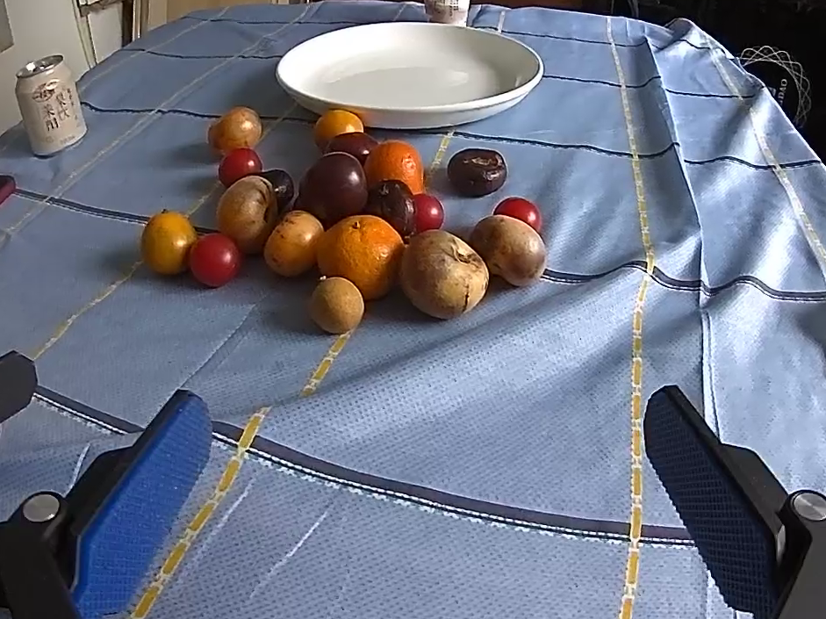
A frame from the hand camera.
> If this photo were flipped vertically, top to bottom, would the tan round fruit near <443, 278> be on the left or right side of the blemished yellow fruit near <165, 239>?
Right.
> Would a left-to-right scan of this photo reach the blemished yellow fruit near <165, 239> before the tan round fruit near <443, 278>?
Yes.
